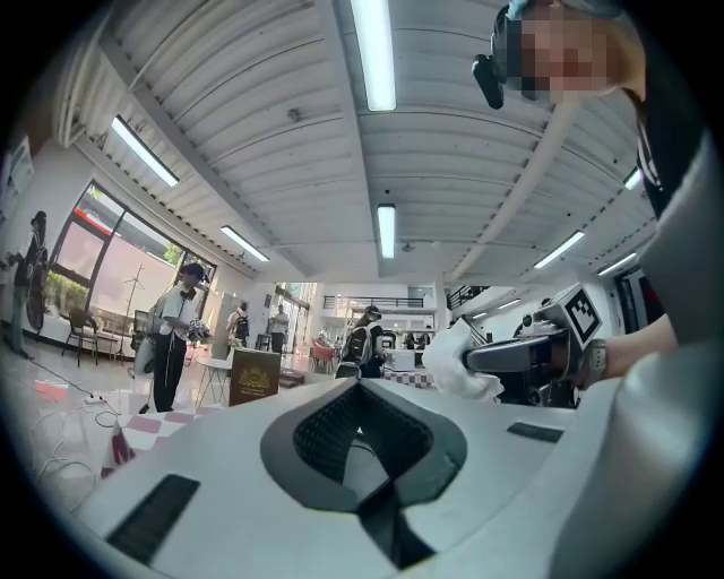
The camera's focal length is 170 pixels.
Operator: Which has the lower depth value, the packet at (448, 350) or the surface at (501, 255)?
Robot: packet at (448, 350)
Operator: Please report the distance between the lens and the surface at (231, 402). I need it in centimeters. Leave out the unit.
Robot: 40.4
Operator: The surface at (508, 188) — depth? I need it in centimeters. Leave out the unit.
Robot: 166.3
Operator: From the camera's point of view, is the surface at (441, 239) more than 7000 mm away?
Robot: nope
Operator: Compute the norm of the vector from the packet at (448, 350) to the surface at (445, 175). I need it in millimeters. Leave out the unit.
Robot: 2312
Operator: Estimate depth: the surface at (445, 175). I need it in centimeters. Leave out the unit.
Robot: 174.9
